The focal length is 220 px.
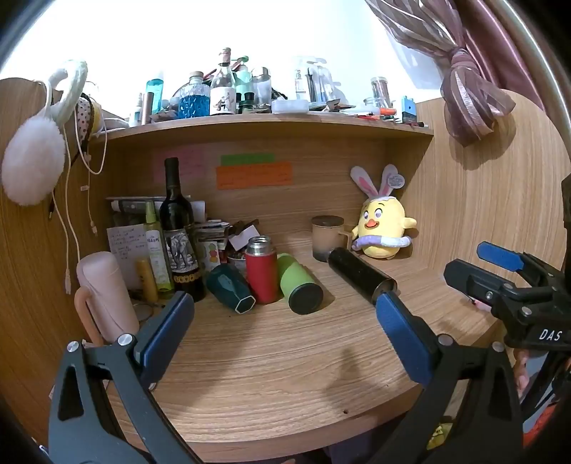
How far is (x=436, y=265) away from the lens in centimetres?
47.4

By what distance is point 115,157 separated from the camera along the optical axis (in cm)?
38.9

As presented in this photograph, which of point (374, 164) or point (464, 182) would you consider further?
point (374, 164)

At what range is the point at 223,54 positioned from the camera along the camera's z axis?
0.320 meters

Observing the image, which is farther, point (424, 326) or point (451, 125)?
point (451, 125)

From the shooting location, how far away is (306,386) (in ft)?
0.742

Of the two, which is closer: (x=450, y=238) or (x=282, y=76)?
(x=450, y=238)

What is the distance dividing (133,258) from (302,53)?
2.371 ft

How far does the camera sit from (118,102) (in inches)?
16.22

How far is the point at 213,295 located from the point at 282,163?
1.256ft

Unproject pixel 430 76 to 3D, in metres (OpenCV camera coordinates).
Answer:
(0.411, -0.436, 0.395)

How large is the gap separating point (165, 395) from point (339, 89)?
82.5 centimetres

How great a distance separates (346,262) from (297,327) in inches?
7.59

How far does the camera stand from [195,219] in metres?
0.454

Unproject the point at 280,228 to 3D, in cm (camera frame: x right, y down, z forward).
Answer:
(-1.3, -0.8, 62.7)

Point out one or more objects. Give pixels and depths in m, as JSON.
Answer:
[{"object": "pink mug", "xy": [107, 293], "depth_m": 0.240}, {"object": "black cylinder cup", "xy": [360, 275], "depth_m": 0.411}, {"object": "wooden desk", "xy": [286, 357], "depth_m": 0.281}, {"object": "yellow chick plush", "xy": [384, 232], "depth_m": 0.536}, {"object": "shelf", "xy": [268, 121], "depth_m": 0.347}, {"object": "green cup", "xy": [298, 284], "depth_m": 0.373}]

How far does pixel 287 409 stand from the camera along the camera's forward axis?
7.56 inches

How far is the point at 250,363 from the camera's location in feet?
0.883
